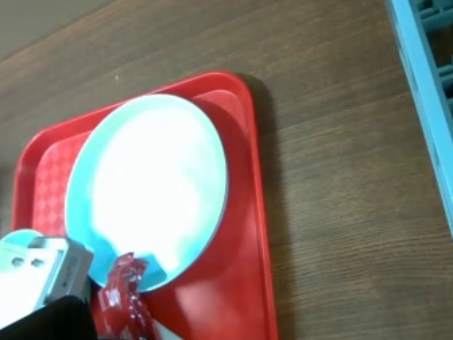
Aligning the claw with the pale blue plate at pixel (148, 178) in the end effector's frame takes 14.1 cm to the left and 12.3 cm down.
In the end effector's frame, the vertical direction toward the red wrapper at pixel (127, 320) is down.
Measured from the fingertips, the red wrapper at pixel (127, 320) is 31.9 cm away.
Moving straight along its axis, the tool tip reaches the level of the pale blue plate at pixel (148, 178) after 30.4 cm.
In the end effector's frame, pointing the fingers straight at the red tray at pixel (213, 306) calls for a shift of 6.7 cm to the left and 19.3 cm down.
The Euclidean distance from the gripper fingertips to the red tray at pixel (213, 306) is 29.2 cm.
